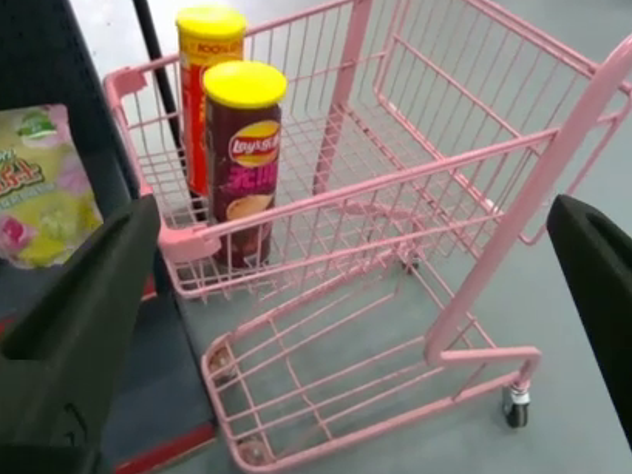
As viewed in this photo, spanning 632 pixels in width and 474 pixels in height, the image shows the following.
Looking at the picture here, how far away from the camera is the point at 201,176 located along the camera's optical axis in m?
0.611

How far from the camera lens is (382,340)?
3.783 ft

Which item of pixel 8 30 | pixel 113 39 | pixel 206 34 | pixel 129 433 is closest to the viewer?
pixel 206 34

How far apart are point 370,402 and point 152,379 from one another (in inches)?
17.29

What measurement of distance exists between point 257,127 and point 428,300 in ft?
2.893

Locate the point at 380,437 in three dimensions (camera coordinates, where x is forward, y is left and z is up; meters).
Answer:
(1.056, -0.132, -0.410)

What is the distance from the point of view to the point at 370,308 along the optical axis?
1201 mm

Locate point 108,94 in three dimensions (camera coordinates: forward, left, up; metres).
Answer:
(0.576, 0.235, 0.161)

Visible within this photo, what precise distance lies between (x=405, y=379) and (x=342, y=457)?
207 millimetres

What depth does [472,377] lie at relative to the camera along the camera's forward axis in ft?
3.540

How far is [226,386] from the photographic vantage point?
0.993 m

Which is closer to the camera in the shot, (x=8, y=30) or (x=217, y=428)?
(x=8, y=30)

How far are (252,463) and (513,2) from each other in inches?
93.62

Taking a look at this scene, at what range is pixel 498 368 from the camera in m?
1.092

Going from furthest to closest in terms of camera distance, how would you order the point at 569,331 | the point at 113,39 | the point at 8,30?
the point at 113,39 > the point at 569,331 > the point at 8,30

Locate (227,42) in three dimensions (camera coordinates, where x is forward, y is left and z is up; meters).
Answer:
(0.505, 0.088, 0.193)

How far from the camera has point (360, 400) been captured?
42.07 inches

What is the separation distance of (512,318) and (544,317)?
0.255ft

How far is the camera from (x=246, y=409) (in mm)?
1028

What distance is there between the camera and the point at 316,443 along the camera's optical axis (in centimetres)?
101.8

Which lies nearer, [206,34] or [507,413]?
[206,34]

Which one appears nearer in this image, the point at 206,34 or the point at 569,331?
the point at 206,34

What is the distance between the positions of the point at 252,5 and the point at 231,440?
1.868 m
